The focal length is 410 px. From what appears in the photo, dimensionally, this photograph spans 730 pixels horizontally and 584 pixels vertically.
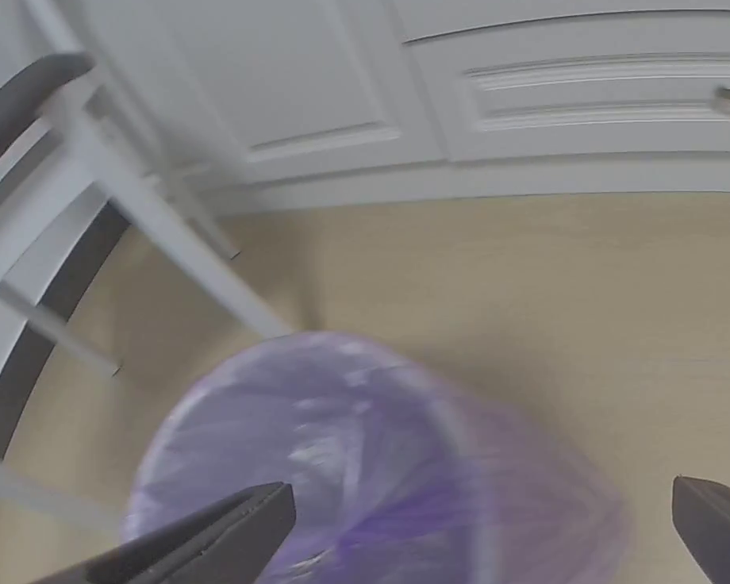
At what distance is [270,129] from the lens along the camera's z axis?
2.048 ft

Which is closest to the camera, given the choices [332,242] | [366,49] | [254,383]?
[254,383]

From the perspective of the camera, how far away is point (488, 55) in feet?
1.316

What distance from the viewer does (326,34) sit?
45.4 centimetres

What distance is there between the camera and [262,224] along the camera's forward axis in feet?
2.706

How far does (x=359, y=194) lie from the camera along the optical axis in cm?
69.7

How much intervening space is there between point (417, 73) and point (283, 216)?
1.399 ft

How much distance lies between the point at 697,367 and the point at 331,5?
0.567 metres

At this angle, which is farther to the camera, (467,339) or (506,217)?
(506,217)

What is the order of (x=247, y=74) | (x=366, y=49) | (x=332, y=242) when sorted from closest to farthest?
(x=366, y=49), (x=247, y=74), (x=332, y=242)

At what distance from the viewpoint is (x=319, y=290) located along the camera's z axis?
642 millimetres

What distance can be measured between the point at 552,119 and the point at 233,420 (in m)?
0.457

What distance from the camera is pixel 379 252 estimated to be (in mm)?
631

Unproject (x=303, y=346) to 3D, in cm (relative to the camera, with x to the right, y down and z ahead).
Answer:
(-3.7, 3.2, 24.9)

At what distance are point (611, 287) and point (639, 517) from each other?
0.260 m

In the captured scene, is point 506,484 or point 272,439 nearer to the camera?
point 506,484

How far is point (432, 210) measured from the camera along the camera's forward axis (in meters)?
0.635

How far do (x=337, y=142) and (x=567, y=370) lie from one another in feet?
1.476

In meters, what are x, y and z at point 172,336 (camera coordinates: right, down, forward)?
(-0.354, 0.080, 0.748)

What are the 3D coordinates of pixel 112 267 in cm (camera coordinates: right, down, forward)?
(-67.6, -6.0, 105.2)

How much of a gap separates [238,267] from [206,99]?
29.8cm

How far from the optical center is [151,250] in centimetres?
98.8

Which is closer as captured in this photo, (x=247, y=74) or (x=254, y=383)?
(x=254, y=383)
